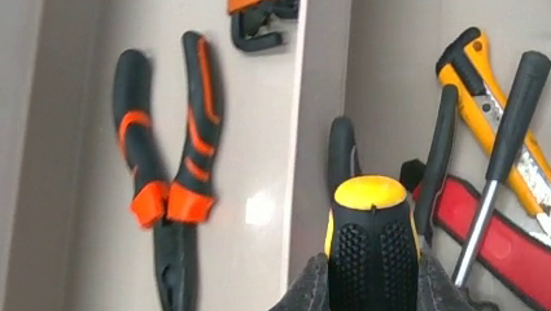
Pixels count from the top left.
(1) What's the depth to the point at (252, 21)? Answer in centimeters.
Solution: 29 centimeters
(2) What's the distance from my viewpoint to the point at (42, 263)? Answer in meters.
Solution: 0.32 meters
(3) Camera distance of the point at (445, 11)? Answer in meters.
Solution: 0.37 meters
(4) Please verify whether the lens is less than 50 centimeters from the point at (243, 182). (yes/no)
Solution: Yes
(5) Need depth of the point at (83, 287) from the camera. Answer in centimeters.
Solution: 32 centimeters
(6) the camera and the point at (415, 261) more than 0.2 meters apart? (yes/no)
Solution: No
